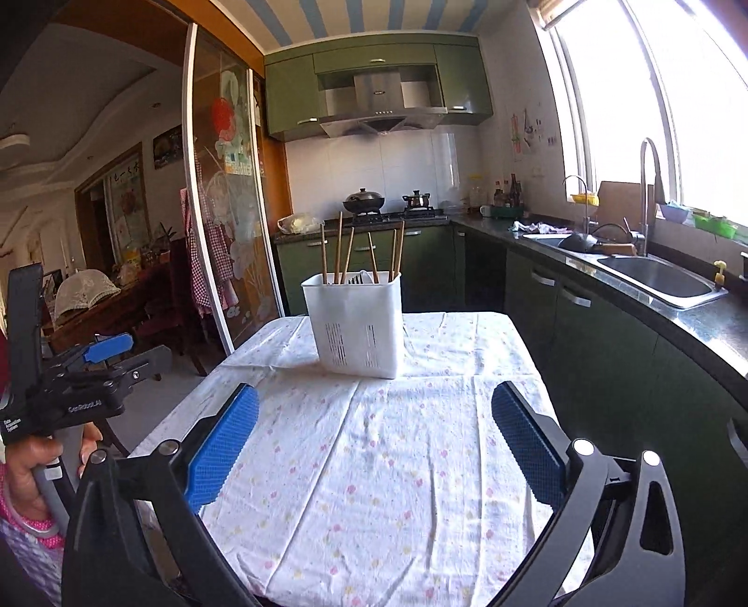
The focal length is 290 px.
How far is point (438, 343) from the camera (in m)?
0.527
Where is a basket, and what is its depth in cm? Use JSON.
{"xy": [356, 321], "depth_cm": 41.7}
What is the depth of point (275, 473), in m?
0.284
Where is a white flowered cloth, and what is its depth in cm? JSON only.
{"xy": [362, 491], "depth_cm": 25.7}
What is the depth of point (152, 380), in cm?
174.1
